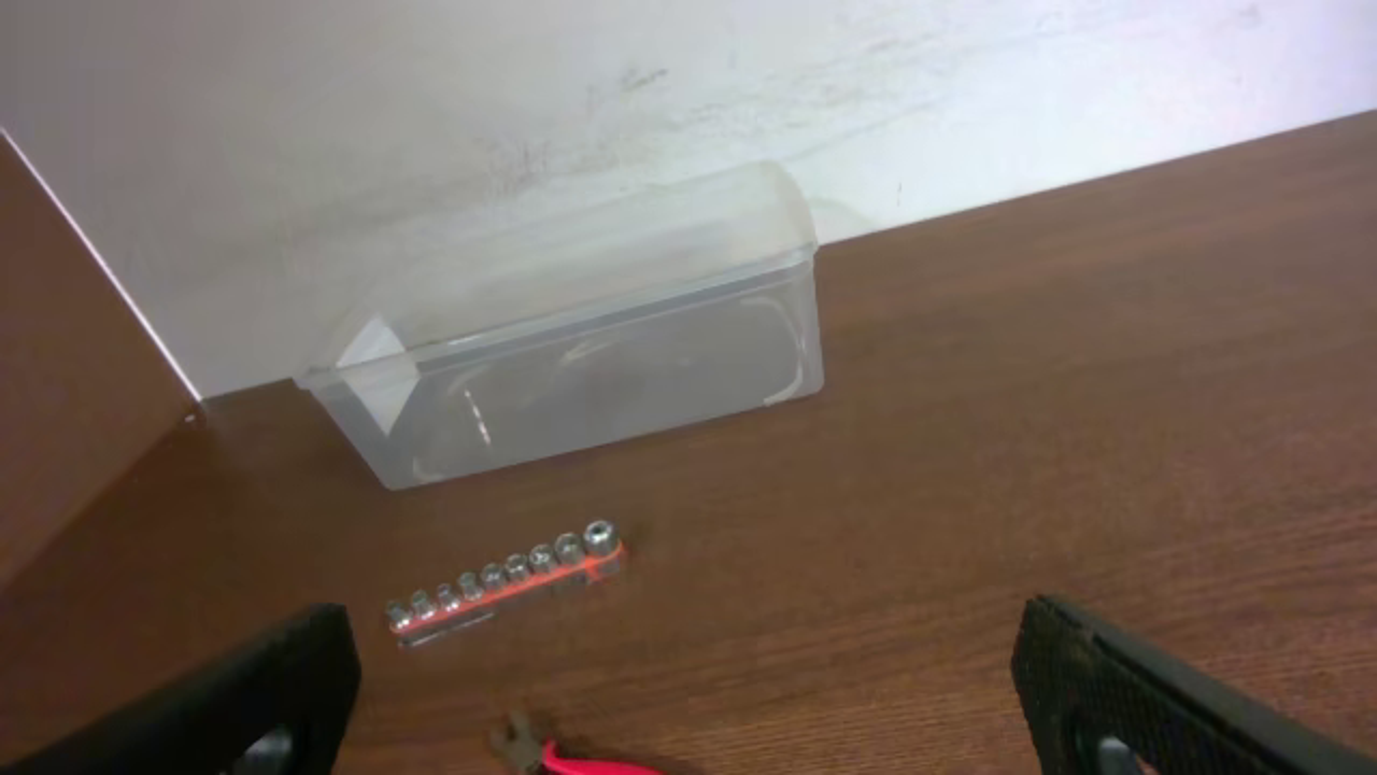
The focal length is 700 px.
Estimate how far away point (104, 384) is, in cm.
60.9
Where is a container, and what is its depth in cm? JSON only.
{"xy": [605, 326], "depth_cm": 39.0}
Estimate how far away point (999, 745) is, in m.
0.234
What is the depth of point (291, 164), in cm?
58.6
